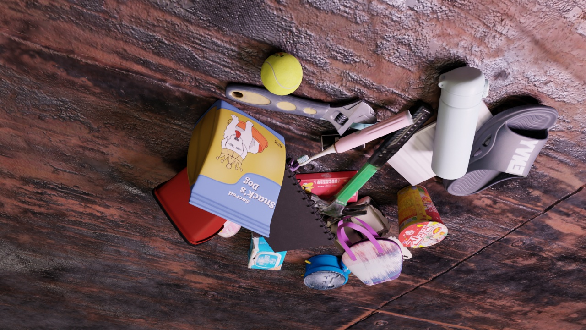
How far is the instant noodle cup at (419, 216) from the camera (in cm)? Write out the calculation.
Edge pixels: (419, 185), (419, 247)
Physical span across the line of sight: about 13.5 cm
Apparent span = 247 - 185 = 62 px
Focal length: about 420 px
Depth = focal length * physical span / apparent span = 420 * 13.5 / 62 = 91.5 cm
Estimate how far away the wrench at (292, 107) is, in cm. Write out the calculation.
Edge pixels: (227, 98), (377, 118)
Physical span across the line of sight: about 26.2 cm
Apparent span = sqrt((377 - 227)^2 + (118 - 98)^2) = 151 px
Depth = focal length * physical span / apparent span = 420 * 26.2 / 151 = 72.9 cm
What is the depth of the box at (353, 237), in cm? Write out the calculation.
Edge pixels: (363, 197), (406, 259)
Physical span across the line of sight: about 18.2 cm
Apparent span = sqrt((406 - 363)^2 + (259 - 197)^2) = 75 px
Depth = focal length * physical span / apparent span = 420 * 18.2 / 75 = 101.9 cm
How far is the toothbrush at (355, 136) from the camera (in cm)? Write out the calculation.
Edge pixels: (298, 163), (411, 116)
Physical span across the line of sight: about 22.2 cm
Apparent span = sqrt((411 - 298)^2 + (163 - 116)^2) = 122 px
Depth = focal length * physical span / apparent span = 420 * 22.2 / 122 = 76.4 cm
